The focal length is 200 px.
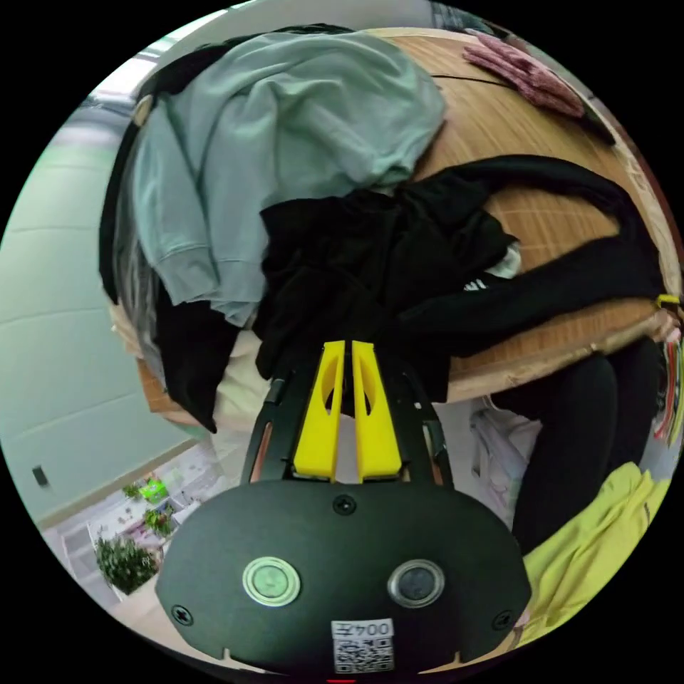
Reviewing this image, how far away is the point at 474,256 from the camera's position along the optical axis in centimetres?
23.9

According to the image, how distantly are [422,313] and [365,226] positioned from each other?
14.1 cm

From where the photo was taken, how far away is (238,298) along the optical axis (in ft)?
0.938

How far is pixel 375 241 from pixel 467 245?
13.3cm

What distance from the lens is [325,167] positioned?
0.232 meters

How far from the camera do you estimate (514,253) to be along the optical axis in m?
0.211

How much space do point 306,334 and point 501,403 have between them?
745 millimetres

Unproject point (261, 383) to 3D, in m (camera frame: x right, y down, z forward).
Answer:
(-0.155, 0.067, 0.358)

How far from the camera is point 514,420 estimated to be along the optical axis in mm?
619

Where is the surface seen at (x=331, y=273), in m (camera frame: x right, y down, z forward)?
(-0.015, -0.093, 0.242)

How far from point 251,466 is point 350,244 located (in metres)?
0.274

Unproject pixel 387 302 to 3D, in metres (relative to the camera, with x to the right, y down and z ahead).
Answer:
(0.053, -0.057, 0.241)

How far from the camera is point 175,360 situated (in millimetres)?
364

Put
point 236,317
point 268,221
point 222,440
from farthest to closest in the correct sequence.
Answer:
point 222,440, point 236,317, point 268,221

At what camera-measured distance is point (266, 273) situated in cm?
23.8

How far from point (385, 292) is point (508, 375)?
25.4 cm

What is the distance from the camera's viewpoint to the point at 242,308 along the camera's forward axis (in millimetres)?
302

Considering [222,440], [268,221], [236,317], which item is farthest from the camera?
[222,440]

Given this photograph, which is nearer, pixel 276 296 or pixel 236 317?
pixel 276 296

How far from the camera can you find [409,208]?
22.4 centimetres

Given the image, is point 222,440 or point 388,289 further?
point 222,440

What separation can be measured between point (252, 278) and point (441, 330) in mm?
273

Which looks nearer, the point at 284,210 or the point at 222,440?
the point at 284,210
